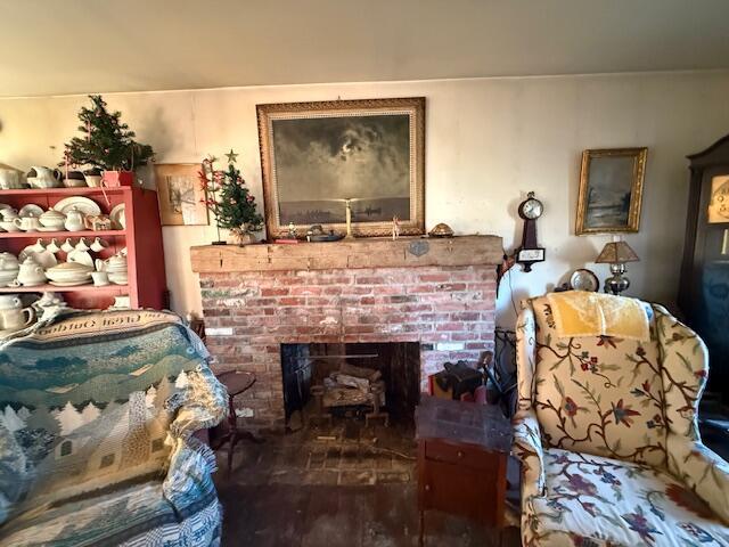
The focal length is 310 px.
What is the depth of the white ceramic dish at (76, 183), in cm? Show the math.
Edges: (63, 183), (86, 183)
Real size ~ 15.3 cm
Apparent size = 86 - 63 = 23 px
Depth = focal length * real size / apparent size = 310 * 15.3 / 23 = 206.2 cm
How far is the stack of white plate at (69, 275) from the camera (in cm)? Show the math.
Edges: (45, 272), (93, 271)
Real size ~ 31.7 cm
Apparent size = sqrt((93 - 45)**2 + (272 - 271)**2) = 48 px
Depth = focal length * real size / apparent size = 310 * 31.7 / 48 = 204.7 cm
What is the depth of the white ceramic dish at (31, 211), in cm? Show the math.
Edges: (19, 210), (44, 211)
Real size ~ 17.7 cm
Apparent size = sqrt((44 - 19)**2 + (211 - 210)**2) = 25 px
Depth = focal length * real size / apparent size = 310 * 17.7 / 25 = 219.5 cm
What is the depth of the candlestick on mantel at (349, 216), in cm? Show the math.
Edges: (348, 198), (349, 239)
Real size ~ 28.2 cm
Apparent size = sqrt((349 - 348)**2 + (239 - 198)**2) = 41 px
Depth = focal length * real size / apparent size = 310 * 28.2 / 41 = 213.2 cm
